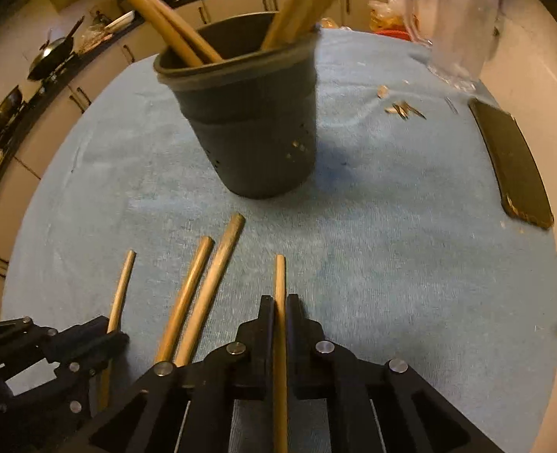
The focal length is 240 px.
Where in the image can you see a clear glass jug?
(457, 26)

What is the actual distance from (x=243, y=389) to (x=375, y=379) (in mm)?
43

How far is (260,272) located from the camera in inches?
5.21

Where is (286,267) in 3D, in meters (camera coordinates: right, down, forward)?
(0.004, 0.023, 0.132)

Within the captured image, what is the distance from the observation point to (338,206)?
144 millimetres

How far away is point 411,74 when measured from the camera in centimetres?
20.6

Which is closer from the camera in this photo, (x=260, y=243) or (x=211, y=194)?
(x=260, y=243)

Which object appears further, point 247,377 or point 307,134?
point 307,134

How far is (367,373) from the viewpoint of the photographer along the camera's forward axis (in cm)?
6.3

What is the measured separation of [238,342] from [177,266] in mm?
82

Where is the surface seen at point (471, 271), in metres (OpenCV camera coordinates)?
(0.125, 0.027, 0.112)

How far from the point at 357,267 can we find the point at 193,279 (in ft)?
0.315

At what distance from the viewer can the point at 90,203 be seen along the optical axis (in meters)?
0.182

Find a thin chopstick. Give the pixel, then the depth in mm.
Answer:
(279,276), 128 mm

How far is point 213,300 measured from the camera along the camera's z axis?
5.05 inches

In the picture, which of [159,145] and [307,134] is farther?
[159,145]

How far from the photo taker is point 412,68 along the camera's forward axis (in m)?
0.213

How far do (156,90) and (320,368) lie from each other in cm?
35.3

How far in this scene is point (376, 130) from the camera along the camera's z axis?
0.554 ft
